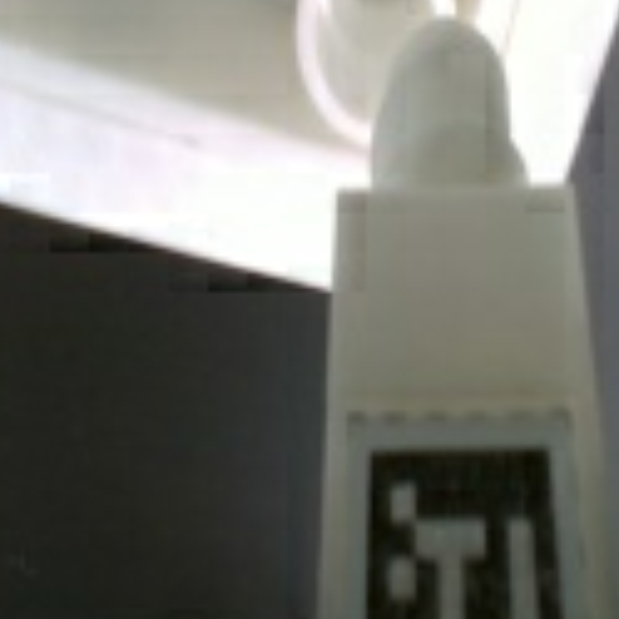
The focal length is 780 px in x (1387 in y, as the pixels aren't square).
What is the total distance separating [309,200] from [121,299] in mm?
84

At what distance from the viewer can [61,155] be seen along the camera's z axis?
17.3 centimetres

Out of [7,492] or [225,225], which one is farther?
[7,492]

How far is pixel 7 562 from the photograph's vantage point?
1.001 feet

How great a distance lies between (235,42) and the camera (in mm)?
176

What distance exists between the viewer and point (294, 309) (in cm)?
23.6

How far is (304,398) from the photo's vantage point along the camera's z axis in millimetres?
254

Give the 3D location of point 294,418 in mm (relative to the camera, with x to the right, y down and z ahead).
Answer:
(-5, 20, 259)

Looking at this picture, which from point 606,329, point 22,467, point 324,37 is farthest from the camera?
point 22,467

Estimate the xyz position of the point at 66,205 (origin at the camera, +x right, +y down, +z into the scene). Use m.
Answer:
(-0.052, -0.013, 0.178)

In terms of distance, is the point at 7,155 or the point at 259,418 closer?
the point at 7,155

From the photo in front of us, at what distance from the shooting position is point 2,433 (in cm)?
27.0

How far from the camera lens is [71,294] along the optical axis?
0.785 ft

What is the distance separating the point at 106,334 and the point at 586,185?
143mm

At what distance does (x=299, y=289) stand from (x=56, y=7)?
85mm

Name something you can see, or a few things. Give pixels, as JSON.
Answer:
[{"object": "tag", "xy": [472, 611]}, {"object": "round peg", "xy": [443, 96]}]

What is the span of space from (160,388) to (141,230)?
0.261ft

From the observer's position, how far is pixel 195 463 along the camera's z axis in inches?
10.70
